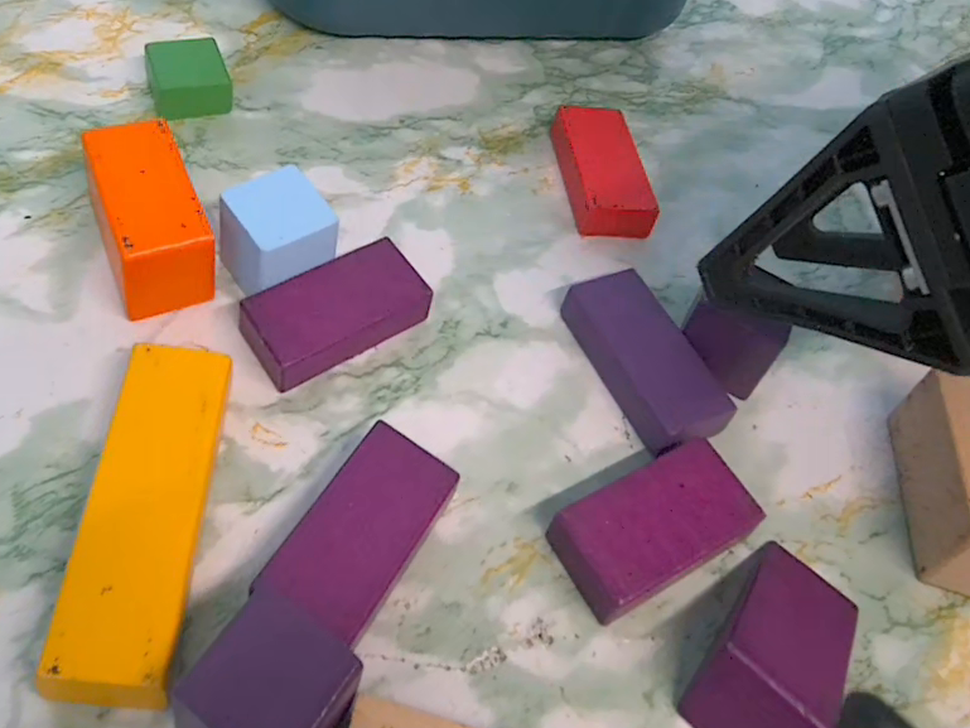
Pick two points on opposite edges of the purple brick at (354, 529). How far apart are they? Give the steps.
Physical size: about 2.9 cm
Edge pixels: (315, 502), (406, 566)
Apparent size = sqrt((406 - 315)^2 + (566 - 502)^2) = 111 px
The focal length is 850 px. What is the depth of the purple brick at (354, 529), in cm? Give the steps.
Distance = focal length * physical size / apparent size = 850 * 2.9 / 111 = 22.2 cm
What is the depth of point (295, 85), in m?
0.378
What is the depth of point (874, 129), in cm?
20.2
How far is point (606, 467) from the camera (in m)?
0.271
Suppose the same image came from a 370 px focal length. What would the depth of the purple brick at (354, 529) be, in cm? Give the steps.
Distance = focal length * physical size / apparent size = 370 * 2.9 / 111 = 9.7 cm
